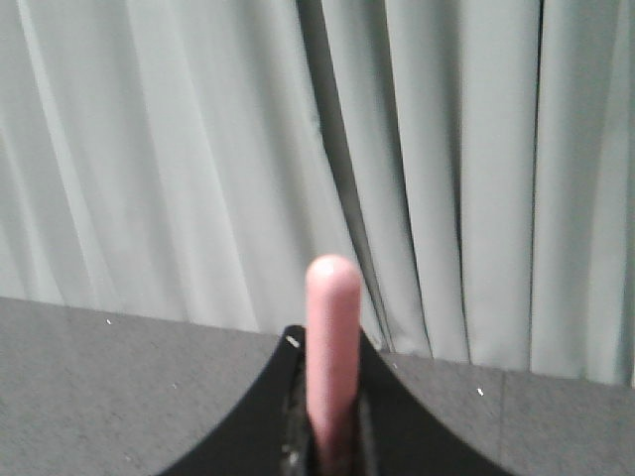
* **pixel (x=62, y=383) depth from viewpoint (centimetres):** 68
* **pixel (x=461, y=92) distance to camera (centimetres):** 53
* **line length pixel (x=43, y=288) to pixel (x=112, y=201) (centimetres):** 30
* **pixel (x=180, y=276) distance from viewpoint (centimetres):** 78
